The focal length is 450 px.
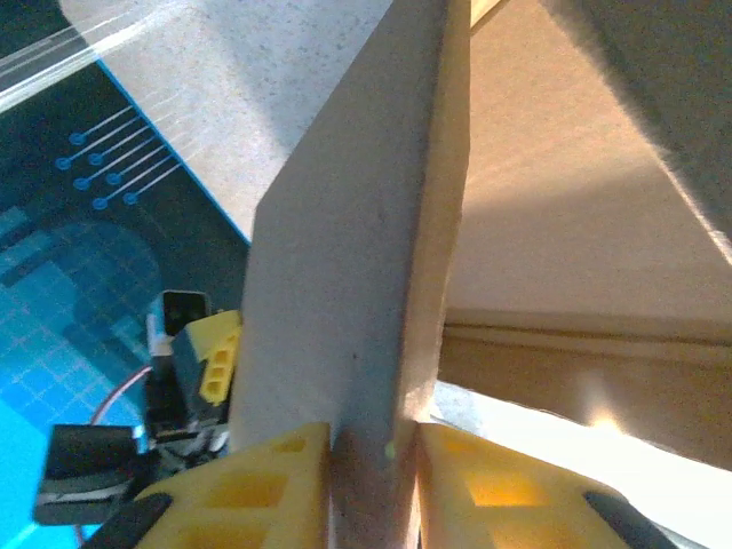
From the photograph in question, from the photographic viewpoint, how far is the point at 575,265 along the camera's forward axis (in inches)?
8.44

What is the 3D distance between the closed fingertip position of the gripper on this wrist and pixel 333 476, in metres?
0.01

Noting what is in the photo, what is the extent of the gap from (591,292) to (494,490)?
0.17 m

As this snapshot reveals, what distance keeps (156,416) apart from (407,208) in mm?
310

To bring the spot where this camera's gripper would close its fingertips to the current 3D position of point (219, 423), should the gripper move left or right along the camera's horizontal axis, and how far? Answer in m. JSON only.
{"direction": "left", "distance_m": 0.111}

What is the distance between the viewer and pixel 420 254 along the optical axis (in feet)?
0.27

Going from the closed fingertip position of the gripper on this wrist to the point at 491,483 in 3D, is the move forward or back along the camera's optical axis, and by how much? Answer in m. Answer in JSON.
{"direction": "back", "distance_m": 0.021}

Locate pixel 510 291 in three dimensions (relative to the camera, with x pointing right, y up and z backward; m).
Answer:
(0.085, -0.007, -0.266)

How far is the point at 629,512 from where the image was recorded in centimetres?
5.8

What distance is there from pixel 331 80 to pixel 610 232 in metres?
0.17

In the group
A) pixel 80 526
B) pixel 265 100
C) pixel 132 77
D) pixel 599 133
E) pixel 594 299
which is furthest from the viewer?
pixel 132 77

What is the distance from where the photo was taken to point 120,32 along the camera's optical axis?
473mm

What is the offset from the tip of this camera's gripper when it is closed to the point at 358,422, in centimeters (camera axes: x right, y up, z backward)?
(-0.3, 0.6, 0.3)

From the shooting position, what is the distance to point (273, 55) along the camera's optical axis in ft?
0.93

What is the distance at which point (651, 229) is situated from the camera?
0.562ft

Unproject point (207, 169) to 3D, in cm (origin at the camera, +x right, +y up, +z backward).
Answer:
(-21.6, 14.7, -60.2)

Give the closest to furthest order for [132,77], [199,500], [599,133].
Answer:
[199,500], [599,133], [132,77]

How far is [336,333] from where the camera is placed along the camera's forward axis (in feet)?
0.38

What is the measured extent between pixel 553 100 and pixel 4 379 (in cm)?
77.7

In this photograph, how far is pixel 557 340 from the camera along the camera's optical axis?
25.7 centimetres

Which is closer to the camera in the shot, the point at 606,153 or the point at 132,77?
the point at 606,153

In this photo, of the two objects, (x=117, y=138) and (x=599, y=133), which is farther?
(x=117, y=138)

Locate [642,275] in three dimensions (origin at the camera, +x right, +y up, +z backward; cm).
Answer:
(11.7, 0.2, -18.9)

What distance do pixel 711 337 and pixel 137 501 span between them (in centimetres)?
21.3

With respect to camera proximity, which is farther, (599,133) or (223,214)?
(223,214)

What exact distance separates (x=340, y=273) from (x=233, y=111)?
0.33m

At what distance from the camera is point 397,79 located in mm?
97
